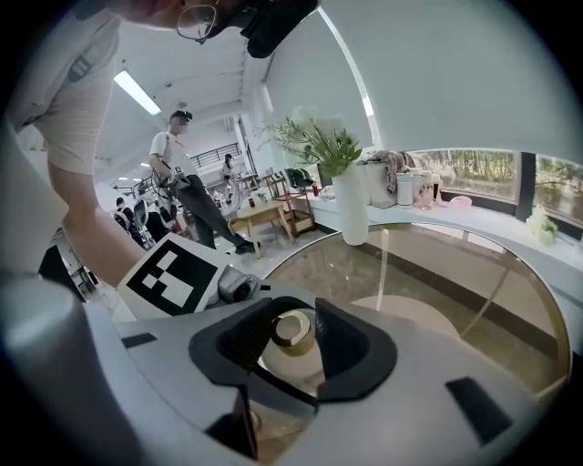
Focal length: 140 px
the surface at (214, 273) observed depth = 112 mm.
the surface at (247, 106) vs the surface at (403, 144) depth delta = 1798 mm.
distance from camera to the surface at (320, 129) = 254 mm.
